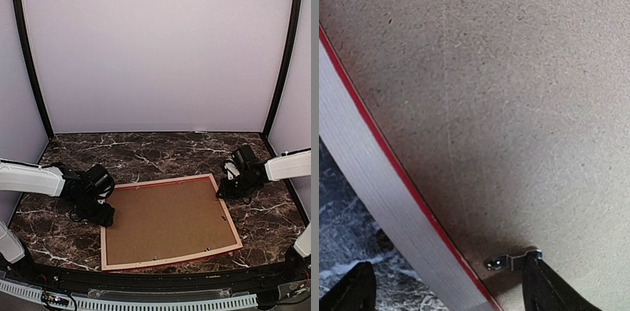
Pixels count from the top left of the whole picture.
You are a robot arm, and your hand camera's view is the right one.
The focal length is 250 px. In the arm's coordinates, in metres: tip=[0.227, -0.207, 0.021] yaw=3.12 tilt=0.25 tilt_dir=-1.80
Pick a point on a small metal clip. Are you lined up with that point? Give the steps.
Small metal clip: at (509, 261)
Where the gripper would land: (449, 274)
Offset right in the image ~ 0.025 m
Offset up in the image ~ 0.003 m
Image right, in the arm's axes = (cos(yaw), sin(yaw)) = (cos(3.12), sin(3.12)) = (-1.000, 0.022)
Image up, in the arm's axes = (-sin(yaw), cos(yaw)) = (-0.022, -1.000)
Move = offset right * image right + offset up * image up = 0.025 * (-1.000, 0.022) + 0.003 * (-0.022, -1.000) = (-0.025, -0.002) m
Goal = tip + move = (0.227, -0.207) + (-0.025, -0.002) = (0.202, -0.209) m
Distance to move = sqrt((-0.025)**2 + (-0.002)**2) = 0.025 m
Lined up (within 0.02 m)? 0.025 >= 0.02, so no
